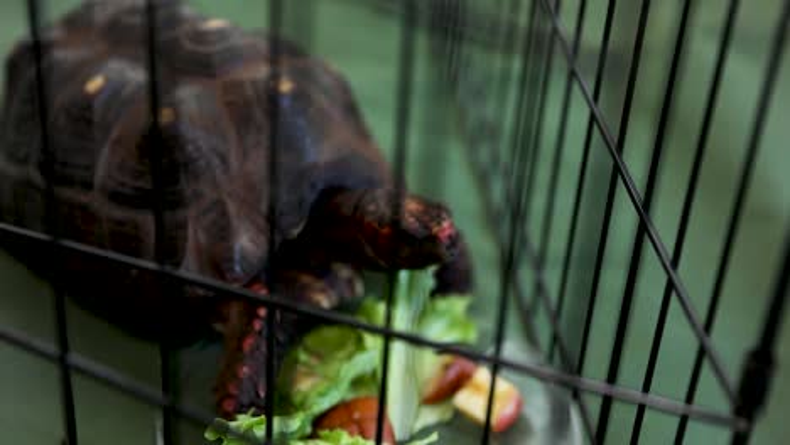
Q1. Tell me the distance between the orange food piece near (480,400) and the green leafy vegetable near (417,358).
A1. 1.3 inches

Q2. Distance of the green leafy vegetable near (417,358) from the lens?
A2. 24.6 inches

Q3. Would you mind estimating how wide the orange food piece near (480,400) is?
A3. 1.1 inches

